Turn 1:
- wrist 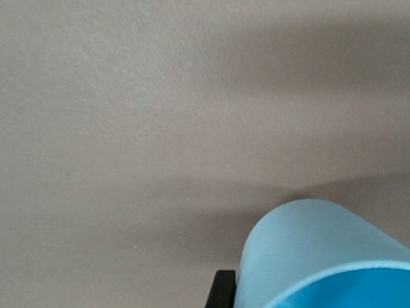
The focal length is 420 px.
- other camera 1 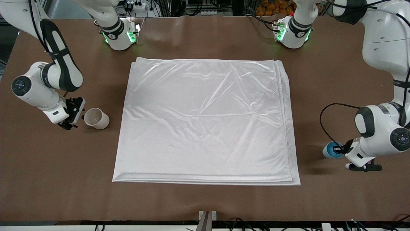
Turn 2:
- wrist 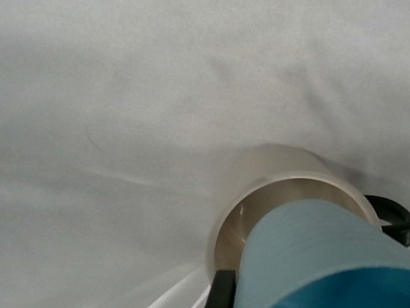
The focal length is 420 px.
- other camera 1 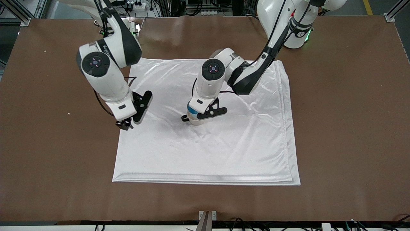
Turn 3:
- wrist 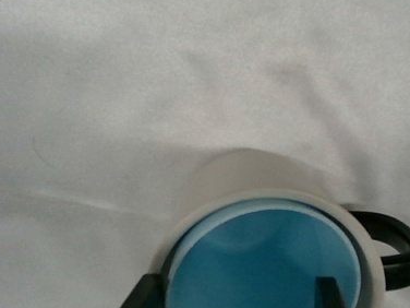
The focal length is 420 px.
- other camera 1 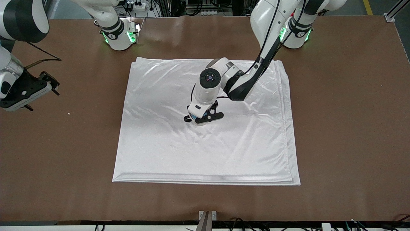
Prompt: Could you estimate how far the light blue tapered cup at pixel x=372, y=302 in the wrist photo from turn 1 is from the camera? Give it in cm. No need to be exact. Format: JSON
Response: {"answer_cm": 18}

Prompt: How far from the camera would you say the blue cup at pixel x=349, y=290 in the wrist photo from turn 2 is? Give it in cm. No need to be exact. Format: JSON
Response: {"answer_cm": 19}

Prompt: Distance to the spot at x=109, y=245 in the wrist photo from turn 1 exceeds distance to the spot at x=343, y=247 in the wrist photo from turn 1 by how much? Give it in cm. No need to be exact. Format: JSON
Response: {"answer_cm": 9}

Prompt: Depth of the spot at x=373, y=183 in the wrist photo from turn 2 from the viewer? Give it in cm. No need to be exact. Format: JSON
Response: {"answer_cm": 29}

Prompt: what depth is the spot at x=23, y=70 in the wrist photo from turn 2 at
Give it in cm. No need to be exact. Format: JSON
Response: {"answer_cm": 28}

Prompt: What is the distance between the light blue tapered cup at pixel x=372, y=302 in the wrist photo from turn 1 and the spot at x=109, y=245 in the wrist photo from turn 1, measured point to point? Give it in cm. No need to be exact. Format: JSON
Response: {"answer_cm": 13}

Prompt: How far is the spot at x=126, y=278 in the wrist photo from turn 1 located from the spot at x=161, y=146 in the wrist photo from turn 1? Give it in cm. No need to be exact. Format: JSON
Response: {"answer_cm": 7}

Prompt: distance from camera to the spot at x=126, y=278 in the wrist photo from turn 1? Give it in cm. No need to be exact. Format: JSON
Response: {"answer_cm": 23}

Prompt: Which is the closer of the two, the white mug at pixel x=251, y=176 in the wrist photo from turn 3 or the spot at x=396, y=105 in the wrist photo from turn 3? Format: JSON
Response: {"answer": "white mug at pixel x=251, y=176 in the wrist photo from turn 3"}

